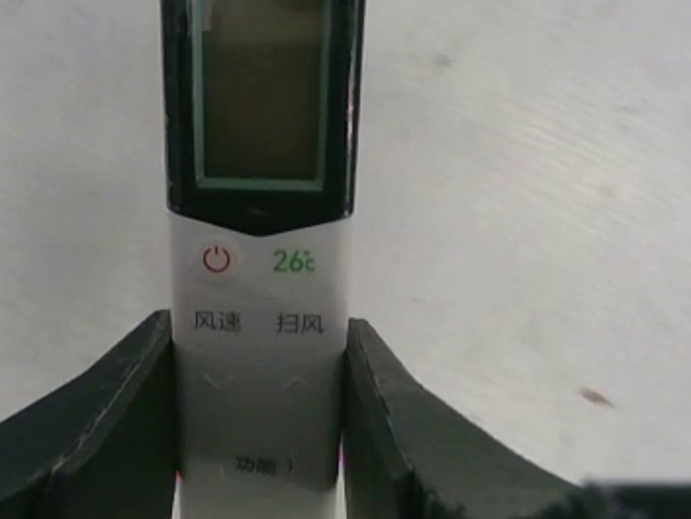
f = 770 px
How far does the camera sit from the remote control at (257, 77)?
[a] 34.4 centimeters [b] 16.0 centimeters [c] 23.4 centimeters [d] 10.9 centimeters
d
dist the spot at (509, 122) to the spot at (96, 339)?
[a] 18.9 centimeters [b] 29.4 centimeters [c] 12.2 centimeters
c
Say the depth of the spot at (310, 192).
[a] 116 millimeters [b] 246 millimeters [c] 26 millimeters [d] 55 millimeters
a
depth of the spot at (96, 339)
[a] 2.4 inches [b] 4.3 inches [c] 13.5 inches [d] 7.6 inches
d
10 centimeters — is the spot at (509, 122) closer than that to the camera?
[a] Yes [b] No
b
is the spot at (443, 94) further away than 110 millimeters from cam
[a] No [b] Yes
b
